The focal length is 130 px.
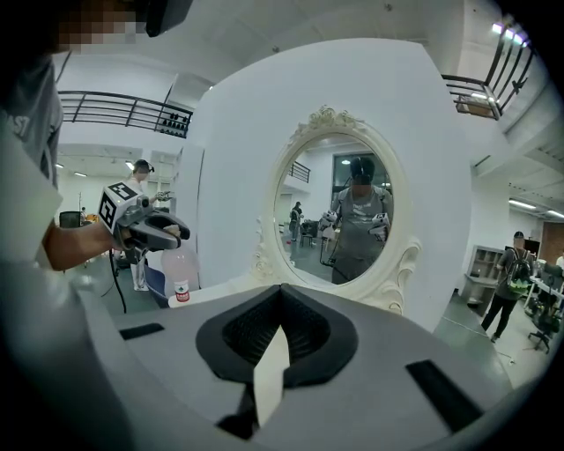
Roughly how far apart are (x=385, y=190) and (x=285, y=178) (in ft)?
1.32

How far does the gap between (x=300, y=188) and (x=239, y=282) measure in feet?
1.71

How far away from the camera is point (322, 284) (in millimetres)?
436

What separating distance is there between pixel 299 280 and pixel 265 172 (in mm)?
504

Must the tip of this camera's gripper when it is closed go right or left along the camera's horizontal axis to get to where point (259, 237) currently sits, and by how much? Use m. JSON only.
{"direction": "left", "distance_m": 0.103}

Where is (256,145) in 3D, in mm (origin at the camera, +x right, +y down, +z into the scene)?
(-139, -420, 666)

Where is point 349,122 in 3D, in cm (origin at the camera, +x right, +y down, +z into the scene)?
(21.4, -31.7, 34.0)

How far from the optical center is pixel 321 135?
1.432 ft

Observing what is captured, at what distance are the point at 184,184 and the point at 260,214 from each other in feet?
4.21

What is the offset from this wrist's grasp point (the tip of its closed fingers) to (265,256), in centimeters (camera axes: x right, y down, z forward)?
(-7.0, 10.7, 49.4)

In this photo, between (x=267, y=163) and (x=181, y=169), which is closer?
(x=267, y=163)

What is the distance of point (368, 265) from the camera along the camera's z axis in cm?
33.3

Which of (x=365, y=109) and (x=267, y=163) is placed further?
(x=267, y=163)

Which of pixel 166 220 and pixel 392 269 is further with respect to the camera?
pixel 392 269

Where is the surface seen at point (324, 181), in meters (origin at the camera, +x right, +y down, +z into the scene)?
(0.159, -0.151, 0.474)

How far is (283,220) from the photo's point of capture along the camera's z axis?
23.53 inches

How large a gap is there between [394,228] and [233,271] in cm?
89.8

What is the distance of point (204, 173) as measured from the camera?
1.27m

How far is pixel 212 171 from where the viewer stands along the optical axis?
3.627 feet

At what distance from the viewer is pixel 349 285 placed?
36.2 cm

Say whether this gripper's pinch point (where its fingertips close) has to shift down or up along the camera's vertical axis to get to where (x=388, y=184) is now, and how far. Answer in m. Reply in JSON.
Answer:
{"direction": "up", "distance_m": 0.155}

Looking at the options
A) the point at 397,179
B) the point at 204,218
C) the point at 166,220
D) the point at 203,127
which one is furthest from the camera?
the point at 203,127

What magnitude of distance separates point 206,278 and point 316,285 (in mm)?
1348

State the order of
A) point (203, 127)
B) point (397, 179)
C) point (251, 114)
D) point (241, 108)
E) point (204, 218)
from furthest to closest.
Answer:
point (203, 127)
point (204, 218)
point (241, 108)
point (251, 114)
point (397, 179)

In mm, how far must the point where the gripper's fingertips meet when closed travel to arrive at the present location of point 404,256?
369

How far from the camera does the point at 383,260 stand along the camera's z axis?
30.2 cm

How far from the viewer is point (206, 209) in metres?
1.20
